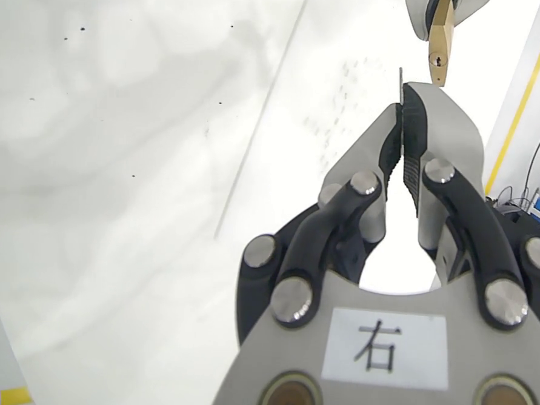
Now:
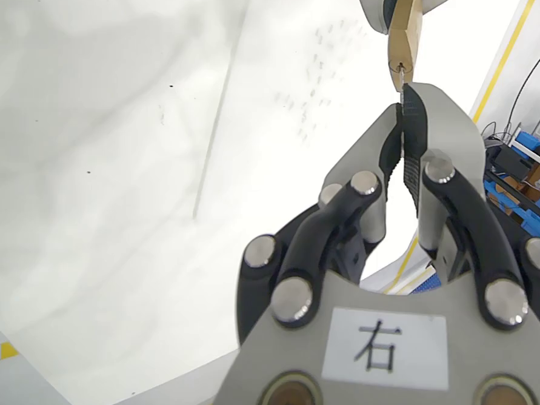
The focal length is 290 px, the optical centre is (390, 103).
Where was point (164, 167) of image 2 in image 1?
[199, 179]
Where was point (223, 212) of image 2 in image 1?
[243, 234]
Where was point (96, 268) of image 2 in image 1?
[115, 280]
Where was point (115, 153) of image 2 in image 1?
[160, 159]
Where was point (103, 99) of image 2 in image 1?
[162, 107]
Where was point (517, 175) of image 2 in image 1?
hidden
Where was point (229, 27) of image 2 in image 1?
[274, 56]
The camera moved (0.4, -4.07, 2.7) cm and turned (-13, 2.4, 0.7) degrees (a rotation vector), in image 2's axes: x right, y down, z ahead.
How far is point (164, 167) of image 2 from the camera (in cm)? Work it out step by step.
In image 1: (199, 179)
Lens distortion: too large to triangulate
Estimated depth ≈ 23.3 cm
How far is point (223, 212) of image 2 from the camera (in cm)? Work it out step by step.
In image 1: (243, 234)
Lens distortion: too large to triangulate
Estimated depth ≈ 29.0 cm
